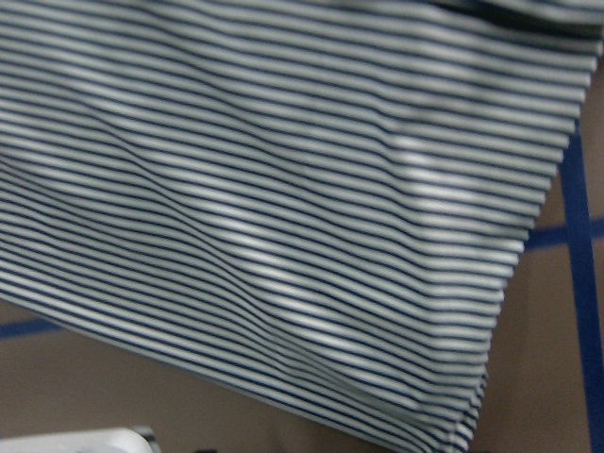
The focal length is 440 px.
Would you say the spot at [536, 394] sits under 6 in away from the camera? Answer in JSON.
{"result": false}
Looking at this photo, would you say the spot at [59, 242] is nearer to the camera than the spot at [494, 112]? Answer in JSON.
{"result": false}
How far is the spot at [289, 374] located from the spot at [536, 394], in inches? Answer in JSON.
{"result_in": 5.6}
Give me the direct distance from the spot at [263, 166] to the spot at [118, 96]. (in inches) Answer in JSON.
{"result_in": 3.4}
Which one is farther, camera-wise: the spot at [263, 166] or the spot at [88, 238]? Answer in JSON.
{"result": "spot at [88, 238]"}
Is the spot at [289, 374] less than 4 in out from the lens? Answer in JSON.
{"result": false}
